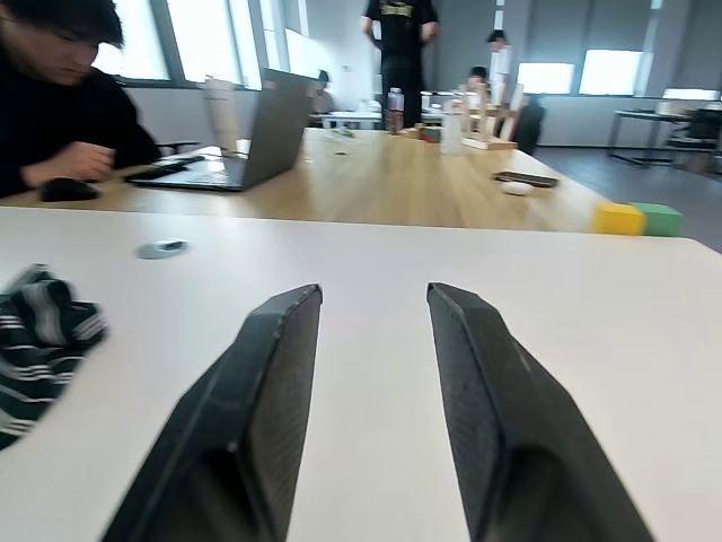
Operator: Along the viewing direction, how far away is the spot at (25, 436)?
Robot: About 19.3 centimeters.
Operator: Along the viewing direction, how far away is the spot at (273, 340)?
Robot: About 6.6 centimeters.
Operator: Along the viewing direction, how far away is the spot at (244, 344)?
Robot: About 6.5 centimeters.
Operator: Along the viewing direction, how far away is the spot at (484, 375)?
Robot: About 6.1 centimeters.
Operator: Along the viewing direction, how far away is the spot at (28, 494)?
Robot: About 16.5 centimeters.
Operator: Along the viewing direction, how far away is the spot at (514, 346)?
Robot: About 6.5 centimeters.
